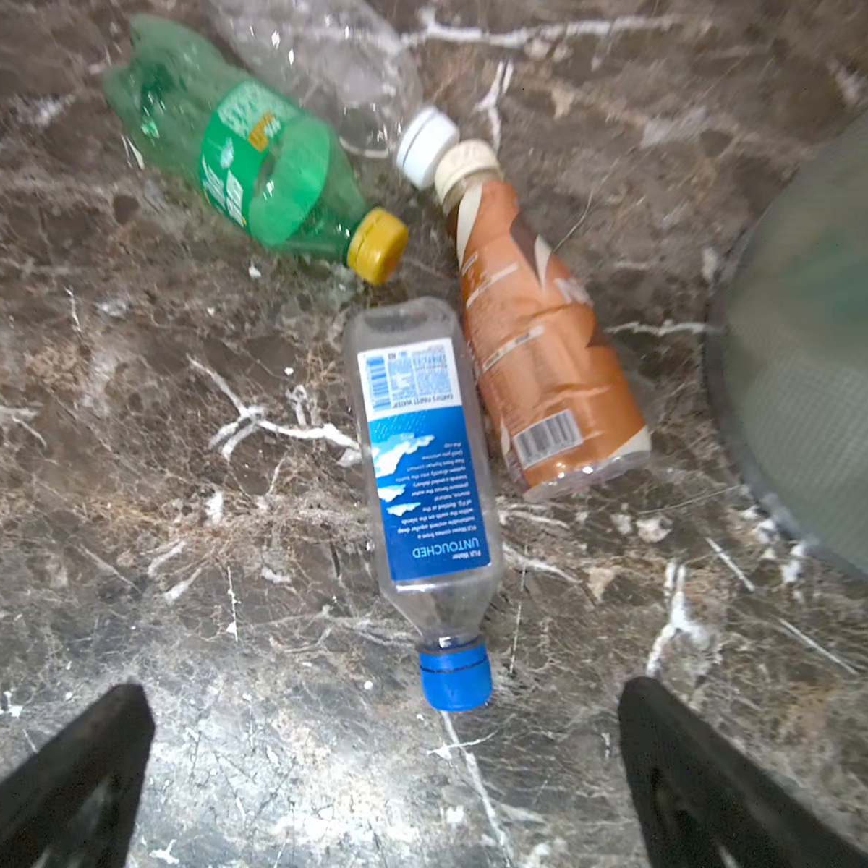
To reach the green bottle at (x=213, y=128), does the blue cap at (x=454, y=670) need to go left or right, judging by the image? left
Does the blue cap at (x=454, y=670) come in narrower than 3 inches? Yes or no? yes
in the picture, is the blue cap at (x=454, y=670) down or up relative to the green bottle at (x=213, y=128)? down
